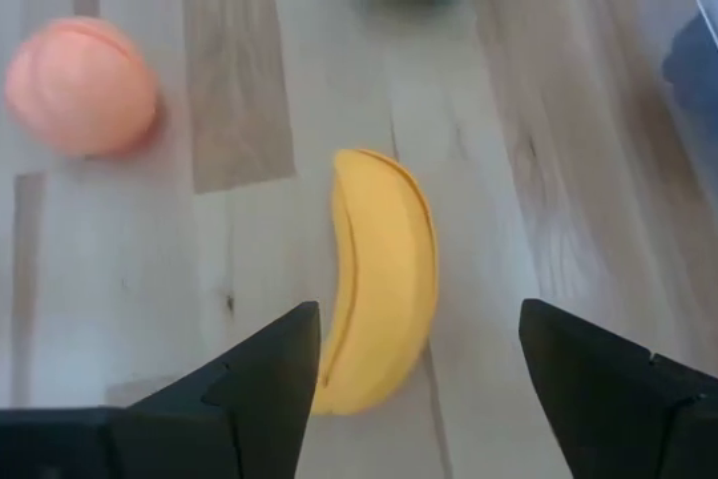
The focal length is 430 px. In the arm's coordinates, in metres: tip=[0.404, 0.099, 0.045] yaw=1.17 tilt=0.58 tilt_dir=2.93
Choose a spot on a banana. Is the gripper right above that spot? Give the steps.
Banana: pixel (386, 300)
Spot straight below the gripper: (425, 319)
Offset right in the picture ≈ -0.013 m
Offset up in the picture ≈ 0.007 m
Picture right, in the arm's axes = (cos(yaw), sin(yaw)) = (cos(1.17), sin(1.17)) = (0.390, 0.921)
Picture up, in the arm's axes = (-sin(yaw), cos(yaw)) = (-0.921, 0.390)
Move = offset right × picture right + offset up × picture up = -0.013 × (0.390, 0.921) + 0.007 × (-0.921, 0.390) = (-0.012, -0.009) m
Target = tip + move = (0.404, 0.099) + (-0.012, -0.009) = (0.392, 0.090) m
Distance to move = √((-0.012)² + (-0.009)²) = 0.015 m
Lined up (within 0.02 m)? 0.015 < 0.02, so yes
